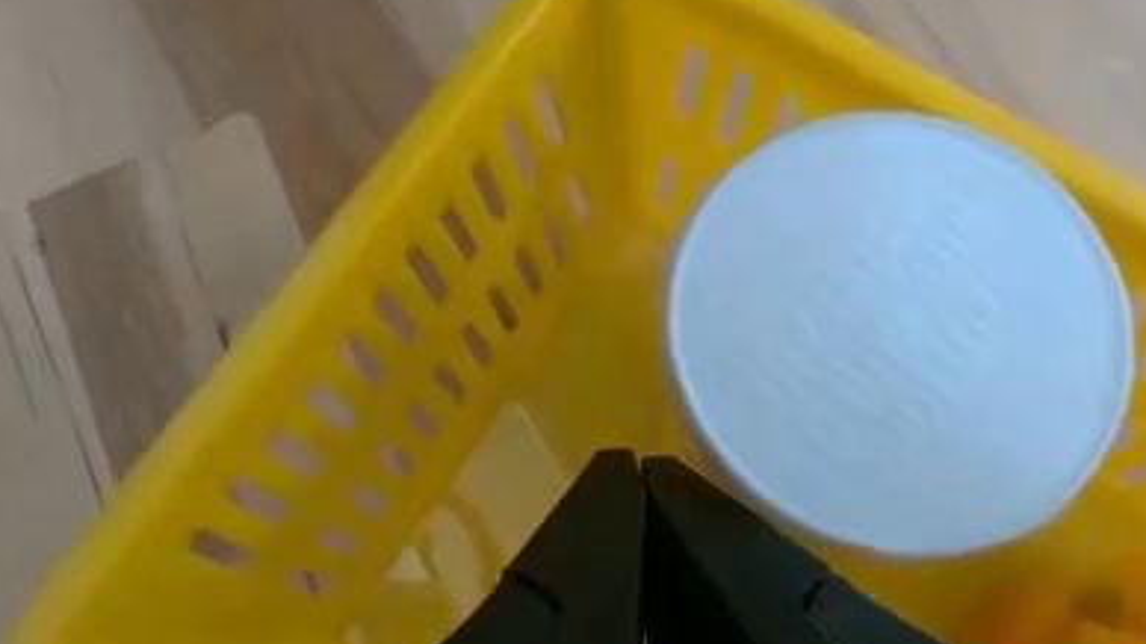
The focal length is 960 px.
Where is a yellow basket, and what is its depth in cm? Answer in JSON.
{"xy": [376, 444], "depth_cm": 12.9}
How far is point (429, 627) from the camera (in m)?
0.147
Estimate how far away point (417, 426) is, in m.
0.138
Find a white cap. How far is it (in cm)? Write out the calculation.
Location: (902, 332)
Endpoints: (668, 333), (1129, 333)
Apparent size = 1129 − 668 = 461 px
Actual size ≈ 4.2 cm
Depth = focal length × actual size ÷ apparent size = 960 × 4.2 ÷ 461 = 8.7 cm
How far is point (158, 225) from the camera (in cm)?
17.1
